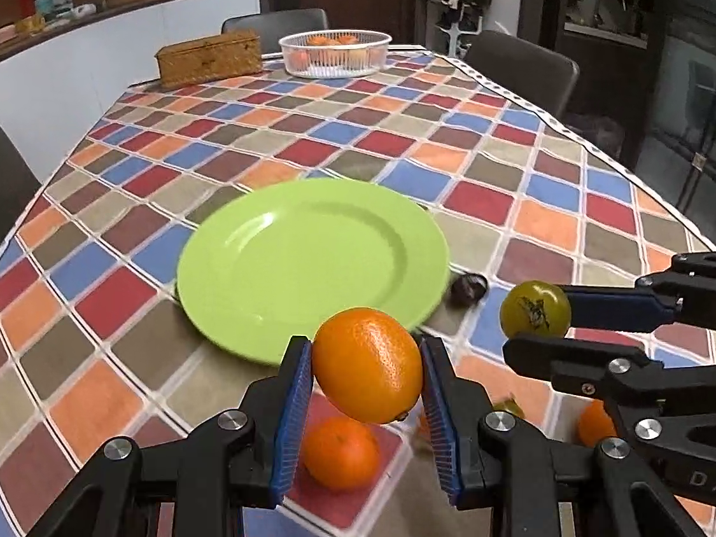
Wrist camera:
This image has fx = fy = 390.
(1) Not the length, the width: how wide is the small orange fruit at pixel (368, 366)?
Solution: 1.2 inches.
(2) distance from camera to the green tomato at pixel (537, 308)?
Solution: 5.4 inches.
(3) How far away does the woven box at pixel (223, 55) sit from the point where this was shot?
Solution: 30.5 inches.
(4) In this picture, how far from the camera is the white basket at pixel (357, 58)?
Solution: 30.6 inches.
